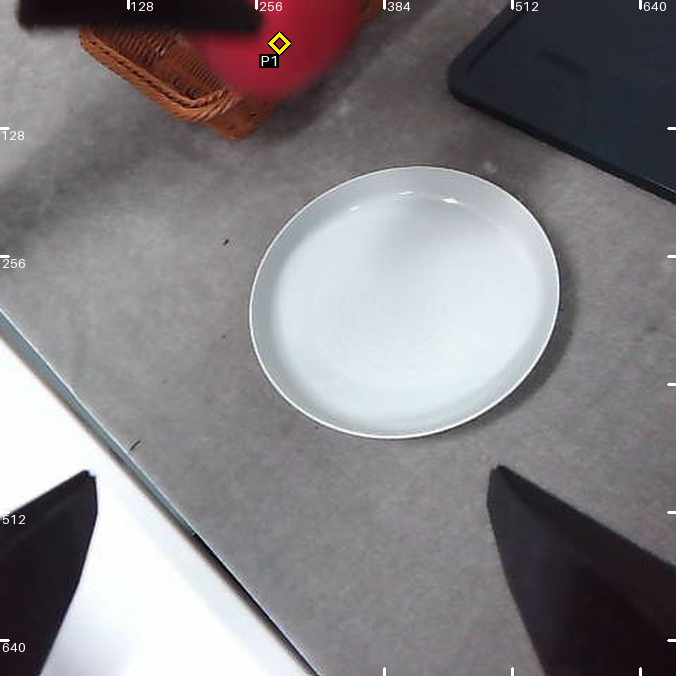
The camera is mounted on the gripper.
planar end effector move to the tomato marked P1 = 5 mm to the left, 88 mm up
